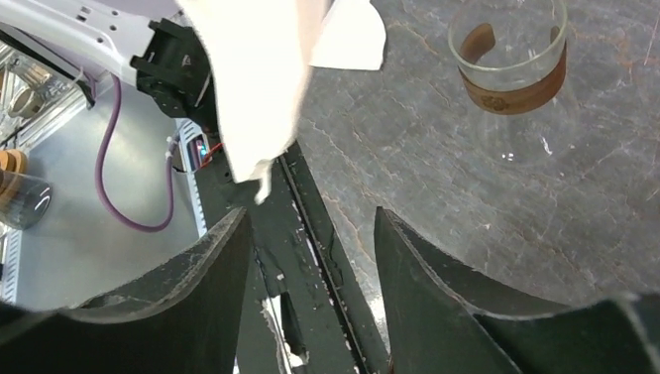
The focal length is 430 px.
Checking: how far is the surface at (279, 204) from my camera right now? roughly 47.3 centimetres
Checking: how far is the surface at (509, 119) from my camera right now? roughly 39.2 centimetres
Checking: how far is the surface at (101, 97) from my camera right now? roughly 74.7 centimetres
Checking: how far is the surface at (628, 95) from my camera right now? roughly 35.4 centimetres
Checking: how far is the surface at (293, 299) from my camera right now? roughly 42.0 centimetres
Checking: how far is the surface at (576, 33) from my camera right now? roughly 39.5 centimetres
